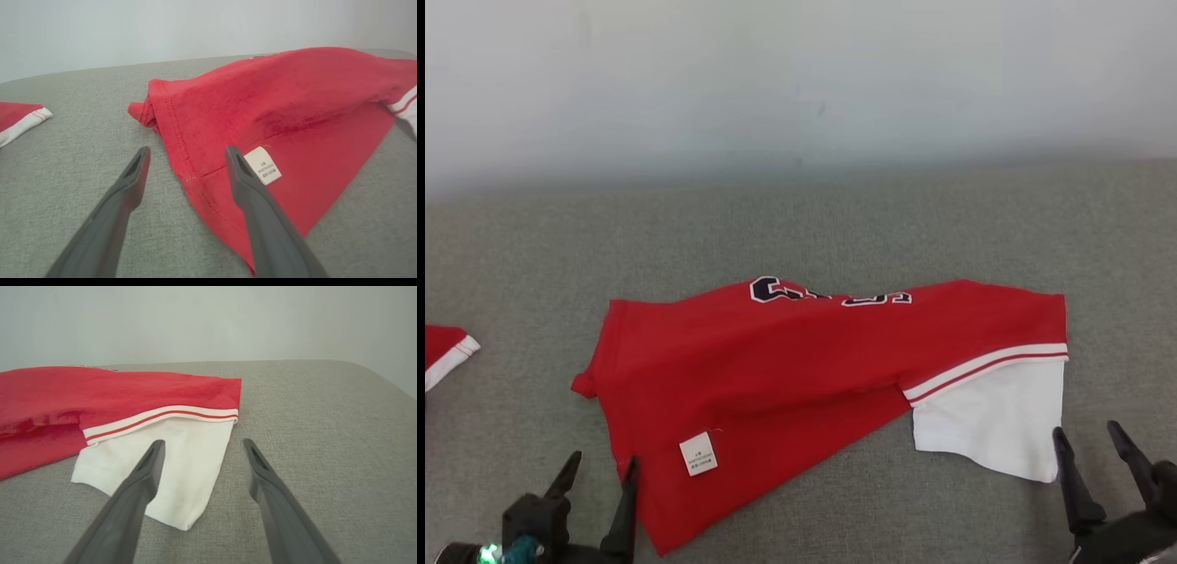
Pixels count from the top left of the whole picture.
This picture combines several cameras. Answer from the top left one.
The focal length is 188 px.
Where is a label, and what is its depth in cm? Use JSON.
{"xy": [262, 164], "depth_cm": 16.5}
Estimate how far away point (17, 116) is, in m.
0.215
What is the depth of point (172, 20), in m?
0.483
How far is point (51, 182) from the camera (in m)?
0.165
